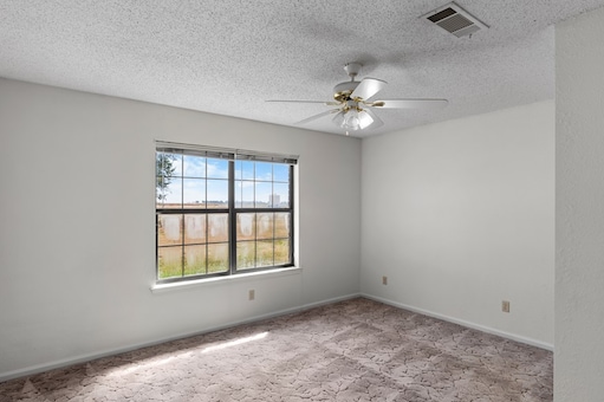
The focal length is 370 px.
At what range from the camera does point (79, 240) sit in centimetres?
332

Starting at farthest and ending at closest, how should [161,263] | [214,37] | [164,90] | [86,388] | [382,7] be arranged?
1. [161,263]
2. [164,90]
3. [86,388]
4. [214,37]
5. [382,7]

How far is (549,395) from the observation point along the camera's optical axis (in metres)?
2.60

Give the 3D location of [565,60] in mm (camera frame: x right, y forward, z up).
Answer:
(1433, 2012, 759)

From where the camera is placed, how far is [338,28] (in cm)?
216

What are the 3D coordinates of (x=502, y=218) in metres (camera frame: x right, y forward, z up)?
(2.16, 3.93, -0.19)

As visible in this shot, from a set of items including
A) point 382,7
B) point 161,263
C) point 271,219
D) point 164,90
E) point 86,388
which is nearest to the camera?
point 382,7

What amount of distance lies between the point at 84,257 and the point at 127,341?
2.94ft

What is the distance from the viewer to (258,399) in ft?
8.63

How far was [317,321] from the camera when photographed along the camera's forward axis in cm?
436

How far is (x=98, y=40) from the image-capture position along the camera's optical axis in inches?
92.3

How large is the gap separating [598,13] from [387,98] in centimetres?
178

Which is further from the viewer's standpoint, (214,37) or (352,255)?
(352,255)

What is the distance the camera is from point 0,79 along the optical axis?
9.87ft

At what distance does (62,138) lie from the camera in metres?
3.25

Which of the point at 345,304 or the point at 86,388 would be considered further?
the point at 345,304

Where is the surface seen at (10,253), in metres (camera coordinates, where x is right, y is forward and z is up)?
(-2.34, 3.01, -0.42)

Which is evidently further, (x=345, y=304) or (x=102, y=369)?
(x=345, y=304)

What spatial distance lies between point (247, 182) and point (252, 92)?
4.61ft

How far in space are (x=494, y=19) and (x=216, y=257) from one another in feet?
11.2

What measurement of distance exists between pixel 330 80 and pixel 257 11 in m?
1.15

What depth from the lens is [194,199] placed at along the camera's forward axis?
410cm

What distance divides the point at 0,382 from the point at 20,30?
2.61 m
